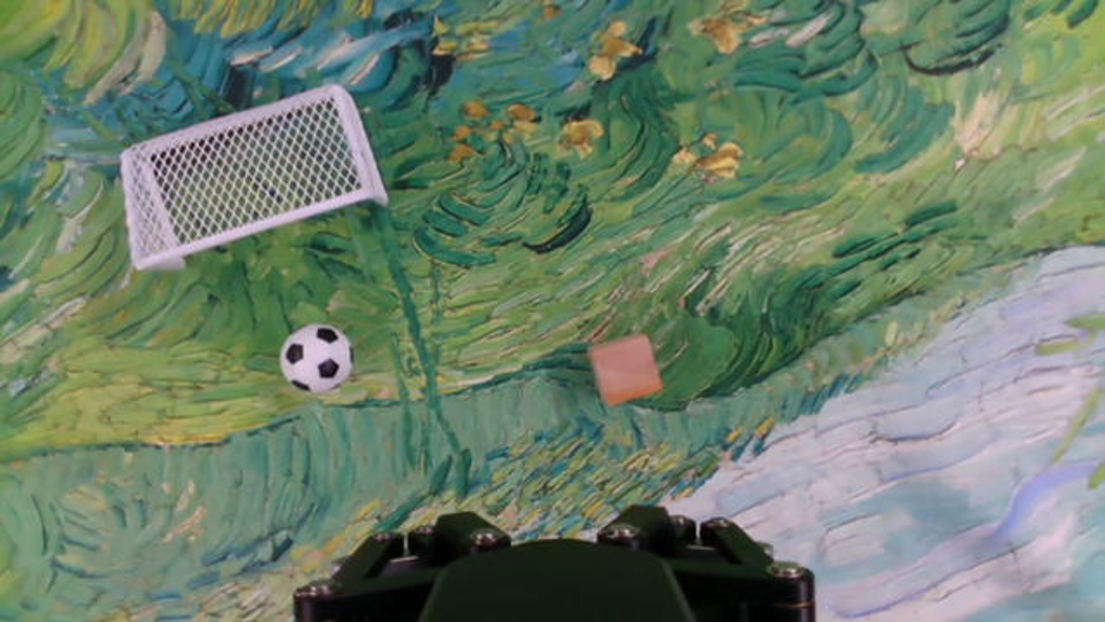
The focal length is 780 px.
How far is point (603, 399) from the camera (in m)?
0.406
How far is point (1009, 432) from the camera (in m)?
0.448
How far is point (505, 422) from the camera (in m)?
0.429
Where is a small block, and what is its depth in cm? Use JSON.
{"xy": [624, 361], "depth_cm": 40.4}
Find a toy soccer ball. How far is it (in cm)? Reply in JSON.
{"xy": [316, 353], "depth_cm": 38.7}
